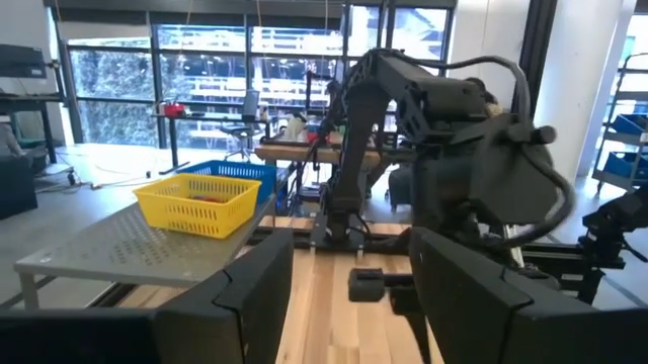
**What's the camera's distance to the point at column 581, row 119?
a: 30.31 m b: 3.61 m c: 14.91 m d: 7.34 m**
b

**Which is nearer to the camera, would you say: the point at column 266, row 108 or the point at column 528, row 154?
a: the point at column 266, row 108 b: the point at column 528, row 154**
b

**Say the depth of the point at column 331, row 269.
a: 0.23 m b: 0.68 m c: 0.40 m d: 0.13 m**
b

